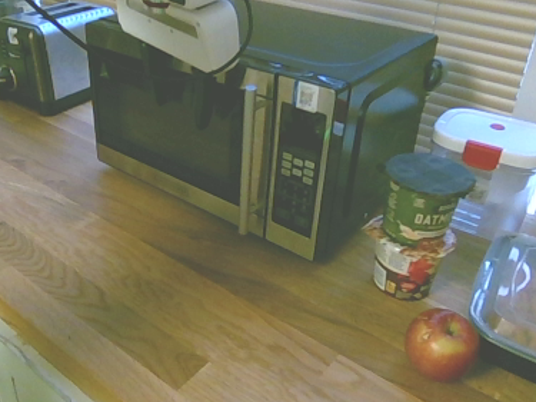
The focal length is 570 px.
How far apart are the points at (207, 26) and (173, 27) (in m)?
0.073
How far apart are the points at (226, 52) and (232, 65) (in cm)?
1.8
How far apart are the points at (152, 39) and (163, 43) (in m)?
0.024
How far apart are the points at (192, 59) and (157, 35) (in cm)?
6.6
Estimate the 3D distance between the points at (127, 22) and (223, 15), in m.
0.177
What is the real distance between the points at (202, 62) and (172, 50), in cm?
5.8
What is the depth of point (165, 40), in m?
0.674
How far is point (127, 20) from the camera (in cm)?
72.4
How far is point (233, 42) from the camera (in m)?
0.612
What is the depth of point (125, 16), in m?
0.725
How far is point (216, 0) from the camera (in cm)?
58.7
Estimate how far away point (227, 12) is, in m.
0.598
